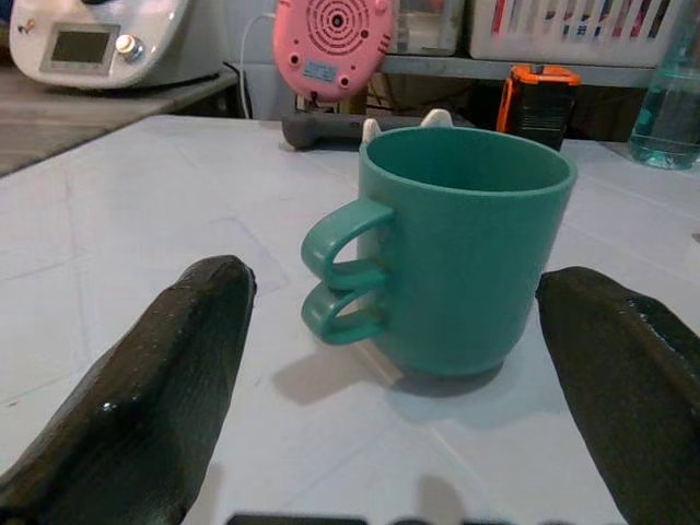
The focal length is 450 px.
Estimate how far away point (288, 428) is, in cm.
18.0
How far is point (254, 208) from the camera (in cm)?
36.3
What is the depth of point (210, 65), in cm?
83.0
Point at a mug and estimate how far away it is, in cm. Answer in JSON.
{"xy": [466, 246], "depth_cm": 15.3}
